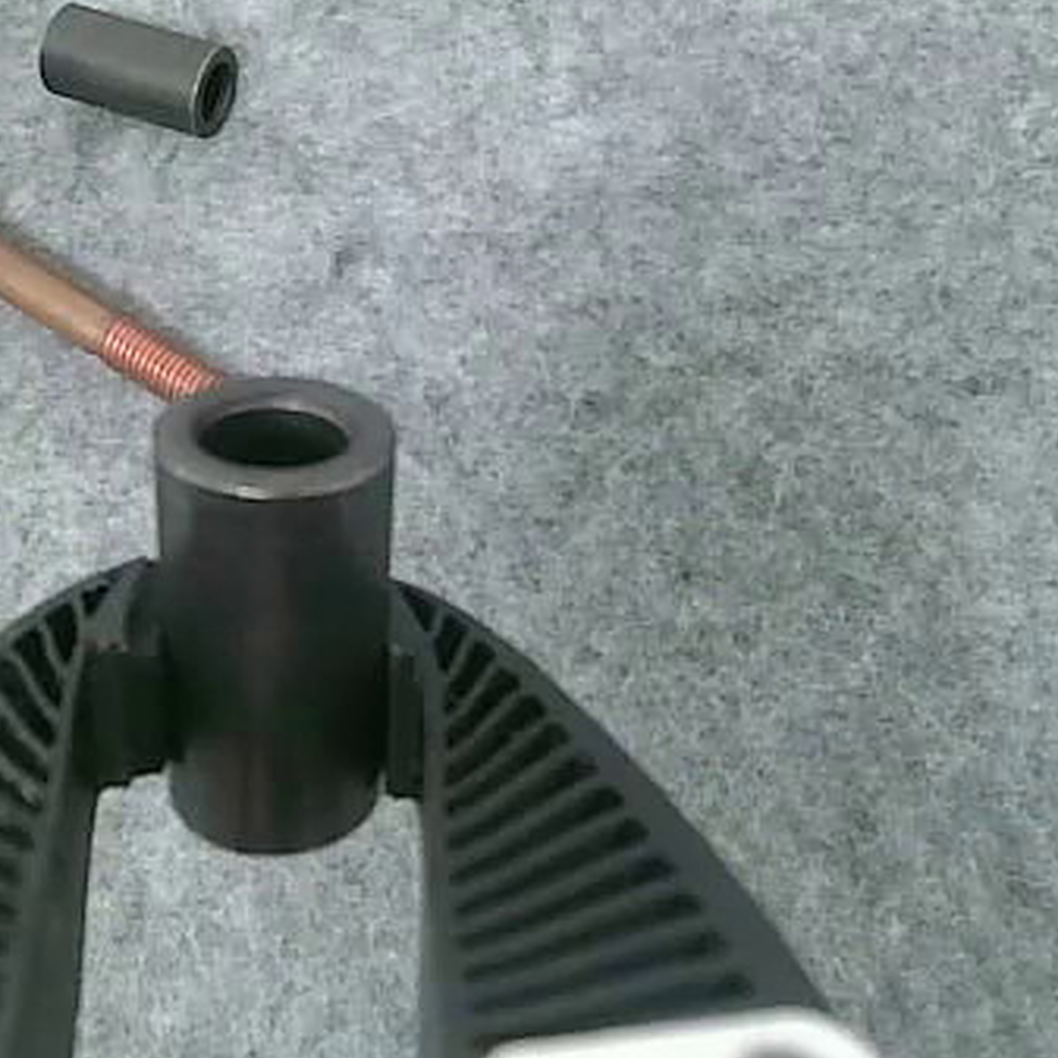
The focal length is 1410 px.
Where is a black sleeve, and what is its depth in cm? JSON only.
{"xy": [268, 522], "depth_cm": 11.1}
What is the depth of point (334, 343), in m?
0.255
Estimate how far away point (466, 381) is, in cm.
24.9
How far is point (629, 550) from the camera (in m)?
0.234
